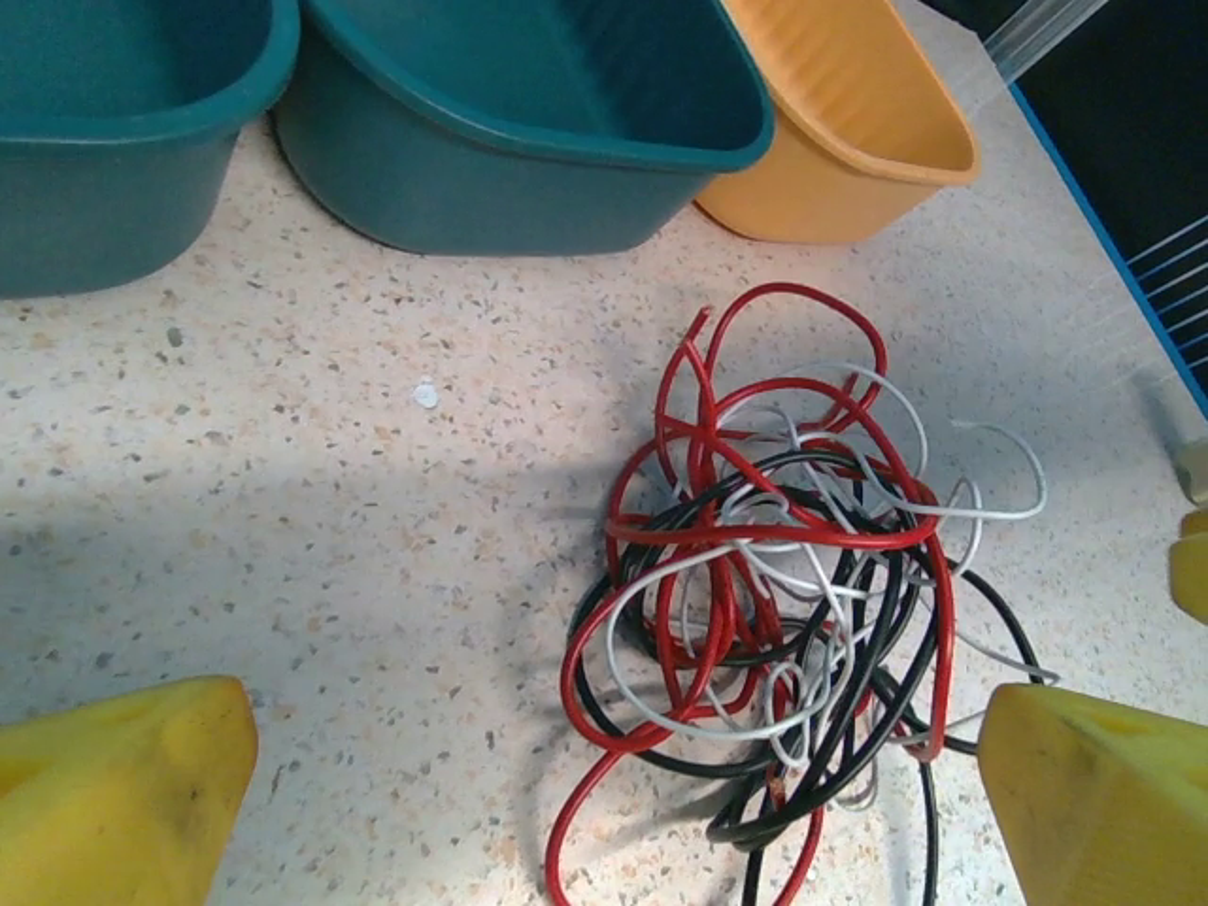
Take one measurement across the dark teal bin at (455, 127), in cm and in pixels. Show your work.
Physical size ≈ 15.2 cm
Edges: (278, 127), (771, 127)
Size in the image = 771 − 278 = 493 px
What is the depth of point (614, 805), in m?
0.186
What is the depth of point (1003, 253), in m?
0.496
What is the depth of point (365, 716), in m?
0.164
